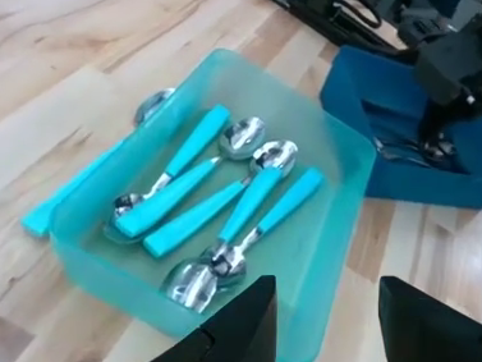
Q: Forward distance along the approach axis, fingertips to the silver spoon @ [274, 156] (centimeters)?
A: 31.6cm
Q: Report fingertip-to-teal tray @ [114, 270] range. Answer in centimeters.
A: 18.2cm
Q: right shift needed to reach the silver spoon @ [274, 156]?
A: Nope
